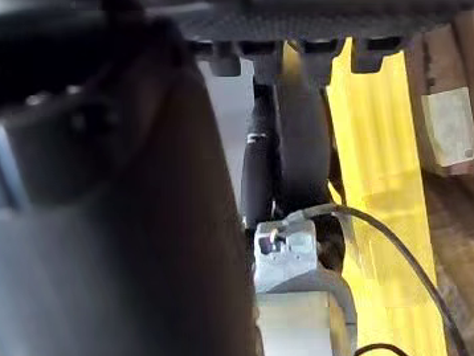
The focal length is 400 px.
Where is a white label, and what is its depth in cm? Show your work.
Pixel: (449, 119)
Endpoints: (444, 93), (457, 164)
Size in the image = √((457 − 444)² + (164 − 93)²) = 72 px
Actual size ≈ 8.8 cm
Depth = focal length × actual size / size in the image = 400 × 8.8 / 72 = 48.9 cm
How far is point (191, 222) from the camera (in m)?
0.06
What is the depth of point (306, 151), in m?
0.26
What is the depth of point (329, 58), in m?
0.13
